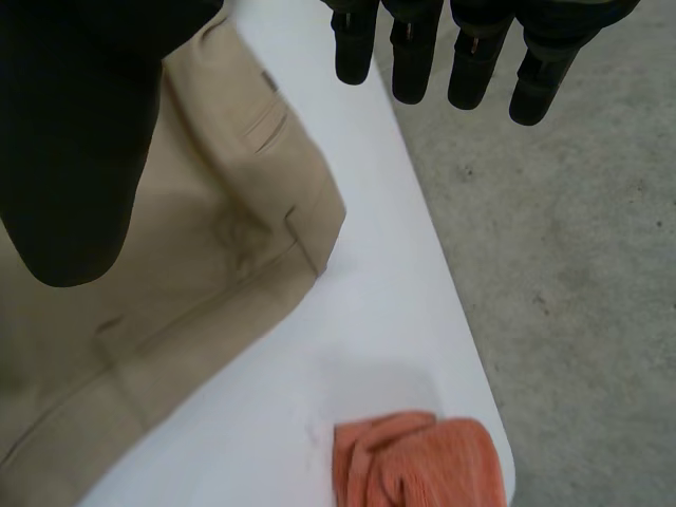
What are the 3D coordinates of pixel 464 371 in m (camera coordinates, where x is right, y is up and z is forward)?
(0.174, -0.162, 0.556)

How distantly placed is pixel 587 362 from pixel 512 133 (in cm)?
32.1

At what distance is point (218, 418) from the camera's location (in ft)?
0.824

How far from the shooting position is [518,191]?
57.0cm

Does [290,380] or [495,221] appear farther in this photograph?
[495,221]

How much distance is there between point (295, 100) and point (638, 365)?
1.711ft

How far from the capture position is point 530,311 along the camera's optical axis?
576 millimetres

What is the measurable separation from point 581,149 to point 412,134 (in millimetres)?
234

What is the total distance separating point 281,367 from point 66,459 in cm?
14.1

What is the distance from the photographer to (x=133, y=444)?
0.683 ft

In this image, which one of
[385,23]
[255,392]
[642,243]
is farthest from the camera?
[385,23]

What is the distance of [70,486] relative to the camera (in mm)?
187

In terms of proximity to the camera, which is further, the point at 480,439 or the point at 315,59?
the point at 315,59

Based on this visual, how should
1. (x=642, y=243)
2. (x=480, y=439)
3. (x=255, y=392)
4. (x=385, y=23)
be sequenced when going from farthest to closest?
1. (x=385, y=23)
2. (x=642, y=243)
3. (x=480, y=439)
4. (x=255, y=392)

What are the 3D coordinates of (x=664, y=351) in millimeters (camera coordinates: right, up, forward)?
(397, -122, 495)

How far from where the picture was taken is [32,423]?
18.6 cm

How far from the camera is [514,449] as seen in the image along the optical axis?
1.989ft

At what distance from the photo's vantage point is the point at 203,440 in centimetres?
24.0

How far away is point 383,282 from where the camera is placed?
1.494 ft

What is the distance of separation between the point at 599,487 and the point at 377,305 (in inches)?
16.52

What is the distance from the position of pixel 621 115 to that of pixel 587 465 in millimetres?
454

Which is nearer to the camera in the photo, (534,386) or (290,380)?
(290,380)

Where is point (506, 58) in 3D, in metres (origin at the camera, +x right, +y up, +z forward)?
(0.234, 0.260, 0.561)
